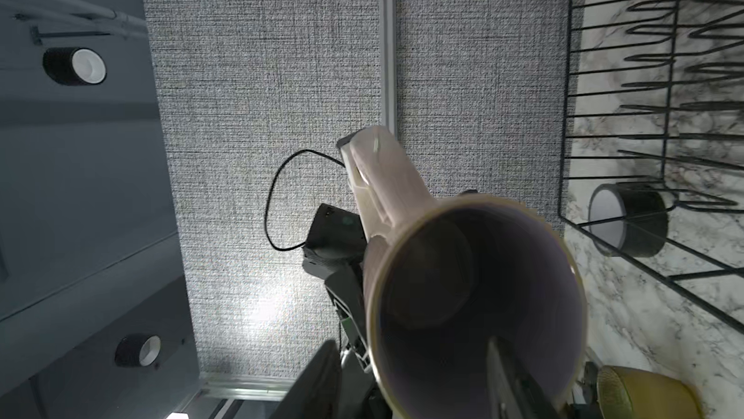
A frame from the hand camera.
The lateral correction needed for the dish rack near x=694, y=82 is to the right.
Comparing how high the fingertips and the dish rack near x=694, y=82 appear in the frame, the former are lower.
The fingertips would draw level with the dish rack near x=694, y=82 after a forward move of 30.6 cm.
